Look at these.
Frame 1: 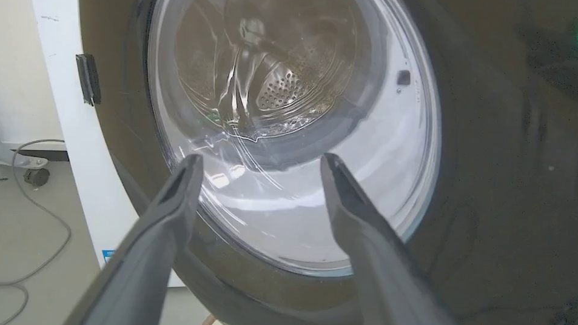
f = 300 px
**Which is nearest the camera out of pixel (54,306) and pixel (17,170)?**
Pixel (54,306)

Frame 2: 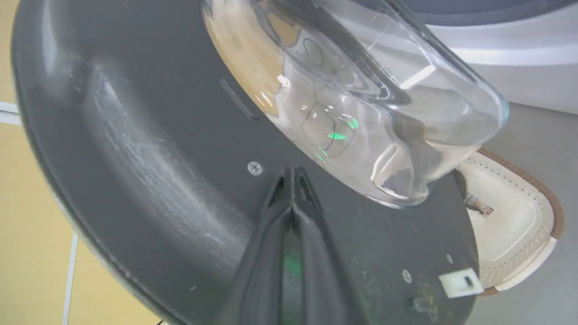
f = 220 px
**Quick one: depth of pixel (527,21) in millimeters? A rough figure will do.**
232 mm

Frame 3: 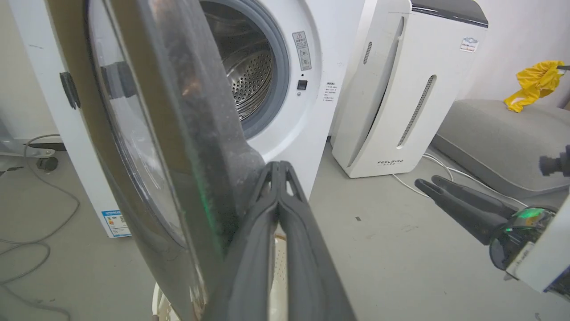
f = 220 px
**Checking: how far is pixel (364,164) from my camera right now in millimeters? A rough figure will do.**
936 mm

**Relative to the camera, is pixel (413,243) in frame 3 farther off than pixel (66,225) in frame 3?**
Yes

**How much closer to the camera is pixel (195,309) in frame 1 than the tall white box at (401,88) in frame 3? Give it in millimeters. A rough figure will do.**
165 mm

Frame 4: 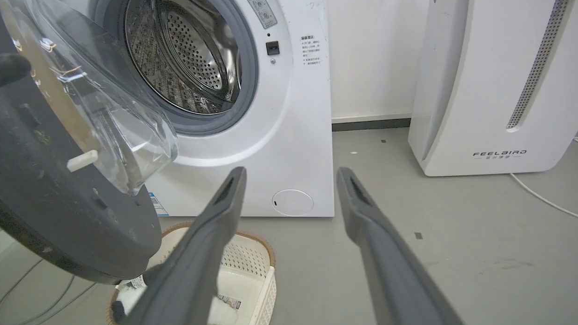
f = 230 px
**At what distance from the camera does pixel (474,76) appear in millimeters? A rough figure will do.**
514 mm

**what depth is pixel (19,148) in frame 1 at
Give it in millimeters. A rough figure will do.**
904 mm

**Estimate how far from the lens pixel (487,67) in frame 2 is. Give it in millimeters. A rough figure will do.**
334 mm

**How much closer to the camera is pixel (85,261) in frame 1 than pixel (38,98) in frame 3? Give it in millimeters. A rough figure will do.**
146 mm

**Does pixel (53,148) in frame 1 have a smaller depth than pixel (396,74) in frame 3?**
No

